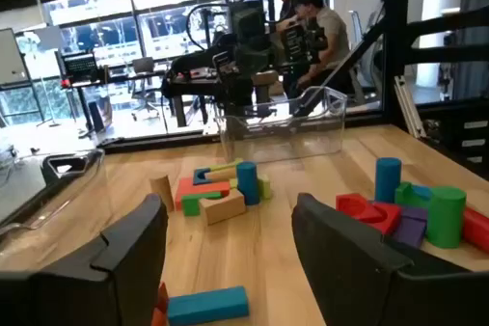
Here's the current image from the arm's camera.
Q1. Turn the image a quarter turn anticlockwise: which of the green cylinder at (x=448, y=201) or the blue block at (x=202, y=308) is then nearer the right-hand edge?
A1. the blue block

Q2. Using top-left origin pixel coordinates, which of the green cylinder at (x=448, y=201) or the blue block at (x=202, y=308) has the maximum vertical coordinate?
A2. the blue block

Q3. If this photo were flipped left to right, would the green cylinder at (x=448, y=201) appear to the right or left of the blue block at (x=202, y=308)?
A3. left

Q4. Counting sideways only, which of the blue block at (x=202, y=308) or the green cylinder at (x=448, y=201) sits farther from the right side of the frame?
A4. the blue block

